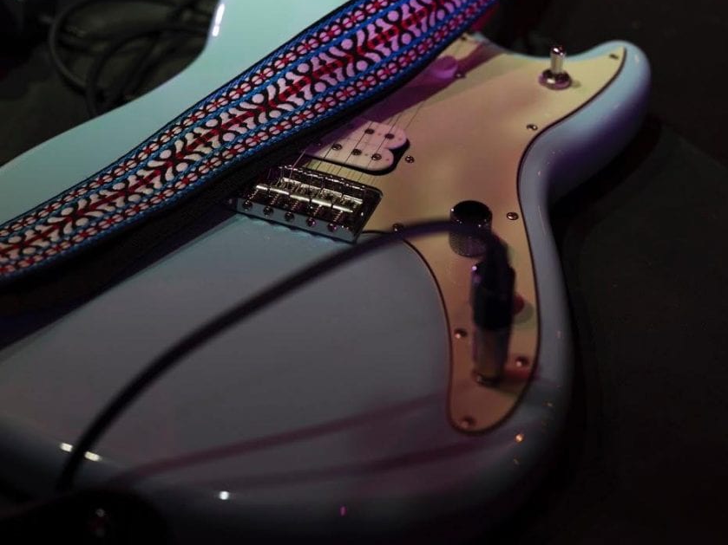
measured depth of the guitar bridge:
67 centimeters.
Euclidean the spot at pixel <628, 444>–the volume knob located at <469, 221>:
13 centimeters.
which farther the spot at pixel <488, 158> vs the spot at pixel <32, 350>:
The spot at pixel <488, 158>.
spatial distance the spot at pixel <331, 236> to the guitar bridge located at <311, 201>:
2 centimeters.
the volume knob located at <469, 221> depth value:
66 centimeters.
line length the spot at pixel <488, 158> to the spot at pixel <32, 350>:
25 centimeters.
